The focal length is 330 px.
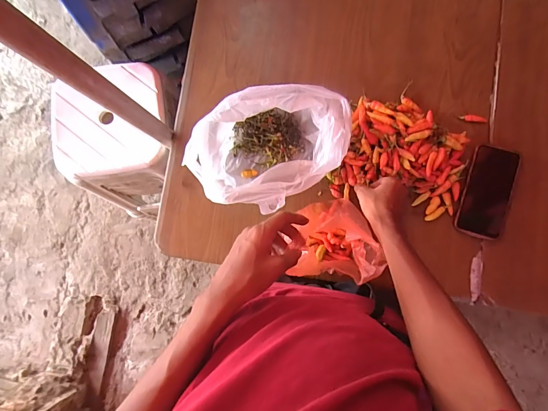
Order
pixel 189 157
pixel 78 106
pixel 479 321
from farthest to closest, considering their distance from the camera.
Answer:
pixel 479 321 → pixel 78 106 → pixel 189 157

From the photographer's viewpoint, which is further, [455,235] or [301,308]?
[455,235]

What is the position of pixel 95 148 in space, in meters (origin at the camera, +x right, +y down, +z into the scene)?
(-0.436, -0.139, 0.805)

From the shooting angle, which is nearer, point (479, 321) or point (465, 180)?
point (465, 180)

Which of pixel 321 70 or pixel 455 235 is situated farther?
pixel 321 70

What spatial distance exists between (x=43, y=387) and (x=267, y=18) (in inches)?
56.42

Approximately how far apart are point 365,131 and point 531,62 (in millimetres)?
348

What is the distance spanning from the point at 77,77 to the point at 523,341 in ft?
5.250

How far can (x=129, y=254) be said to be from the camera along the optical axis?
141.5cm

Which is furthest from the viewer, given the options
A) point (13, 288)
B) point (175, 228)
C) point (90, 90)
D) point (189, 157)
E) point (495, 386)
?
point (13, 288)

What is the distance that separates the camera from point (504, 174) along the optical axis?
581mm

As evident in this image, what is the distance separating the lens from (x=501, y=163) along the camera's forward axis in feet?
1.904

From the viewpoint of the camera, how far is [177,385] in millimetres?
322

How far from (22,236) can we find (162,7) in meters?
1.234

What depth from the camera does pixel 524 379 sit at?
1244 millimetres

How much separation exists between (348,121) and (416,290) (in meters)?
0.277

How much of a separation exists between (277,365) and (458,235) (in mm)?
480

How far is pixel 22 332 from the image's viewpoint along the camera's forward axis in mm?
1400

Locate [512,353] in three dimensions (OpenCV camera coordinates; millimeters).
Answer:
(906, 562, 1257)

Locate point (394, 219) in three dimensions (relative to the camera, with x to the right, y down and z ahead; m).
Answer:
(0.182, 0.021, 0.499)

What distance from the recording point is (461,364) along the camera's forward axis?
0.324 m

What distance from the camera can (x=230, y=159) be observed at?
0.658 m

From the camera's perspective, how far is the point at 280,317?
350 mm
